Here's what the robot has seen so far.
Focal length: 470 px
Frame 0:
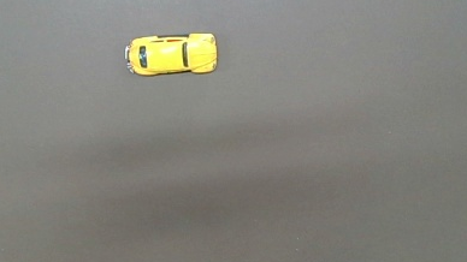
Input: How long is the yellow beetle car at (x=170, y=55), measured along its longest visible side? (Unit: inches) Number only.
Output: 4.3
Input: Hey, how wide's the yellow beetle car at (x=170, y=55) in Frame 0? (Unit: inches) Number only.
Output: 1.8
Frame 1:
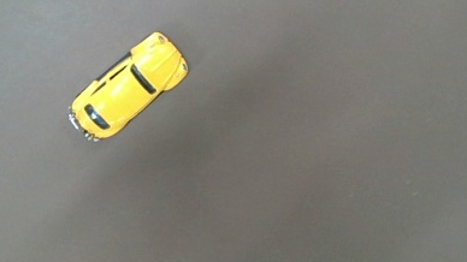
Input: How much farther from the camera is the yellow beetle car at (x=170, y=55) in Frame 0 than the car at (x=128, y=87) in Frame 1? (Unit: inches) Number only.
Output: 6.4
